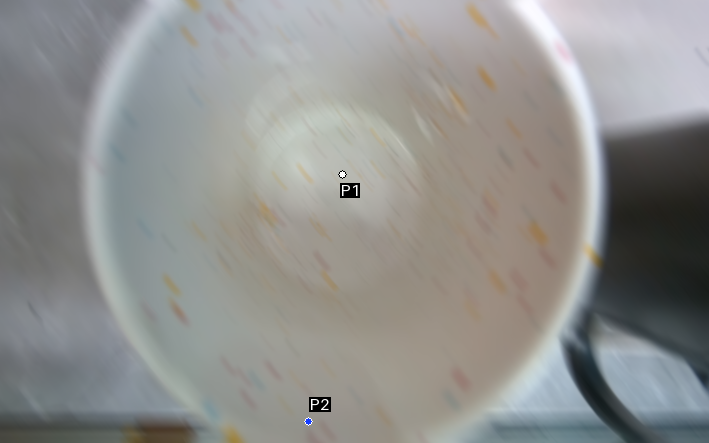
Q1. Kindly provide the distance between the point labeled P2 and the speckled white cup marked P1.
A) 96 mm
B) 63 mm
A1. A

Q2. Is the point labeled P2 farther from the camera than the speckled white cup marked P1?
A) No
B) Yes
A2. A

